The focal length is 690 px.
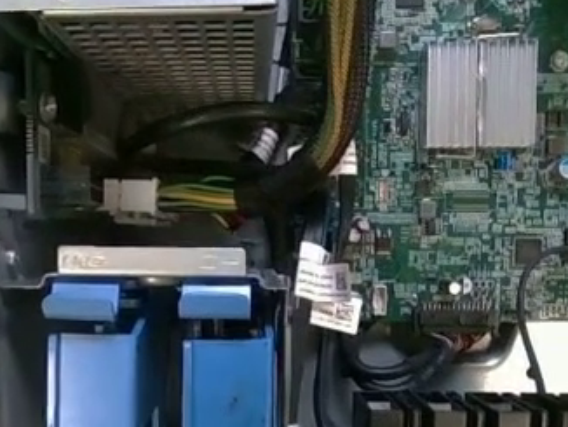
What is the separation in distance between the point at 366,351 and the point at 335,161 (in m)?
0.105

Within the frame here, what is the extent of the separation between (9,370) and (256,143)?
0.170m

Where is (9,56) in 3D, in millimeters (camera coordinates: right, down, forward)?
(-65, -37, 162)

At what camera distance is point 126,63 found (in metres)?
0.193

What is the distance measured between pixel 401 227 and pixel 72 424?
0.597 ft

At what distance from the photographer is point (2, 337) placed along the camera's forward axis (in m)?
0.152

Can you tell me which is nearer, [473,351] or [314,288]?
[314,288]

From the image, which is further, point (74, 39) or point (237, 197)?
point (237, 197)

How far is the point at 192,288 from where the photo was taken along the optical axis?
15.9 cm

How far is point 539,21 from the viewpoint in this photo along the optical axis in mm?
307

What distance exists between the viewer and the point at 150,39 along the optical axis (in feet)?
0.565

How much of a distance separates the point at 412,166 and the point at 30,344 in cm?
18.8

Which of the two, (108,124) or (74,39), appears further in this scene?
(108,124)

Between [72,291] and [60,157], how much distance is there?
47mm

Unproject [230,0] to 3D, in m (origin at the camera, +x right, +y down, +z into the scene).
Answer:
(-0.012, -0.045, 0.153)

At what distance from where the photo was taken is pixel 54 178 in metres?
0.175

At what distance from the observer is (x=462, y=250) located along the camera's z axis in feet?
0.991

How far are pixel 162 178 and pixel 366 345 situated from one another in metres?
0.128

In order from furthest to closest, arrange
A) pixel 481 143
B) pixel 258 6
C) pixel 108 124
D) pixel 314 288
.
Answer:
1. pixel 481 143
2. pixel 314 288
3. pixel 108 124
4. pixel 258 6

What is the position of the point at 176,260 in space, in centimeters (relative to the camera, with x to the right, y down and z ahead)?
(-2.5, 1.1, 16.0)

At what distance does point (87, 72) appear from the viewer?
0.192 m

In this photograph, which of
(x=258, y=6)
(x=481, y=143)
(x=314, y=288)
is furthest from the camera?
(x=481, y=143)

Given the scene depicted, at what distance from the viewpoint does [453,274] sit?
302 mm
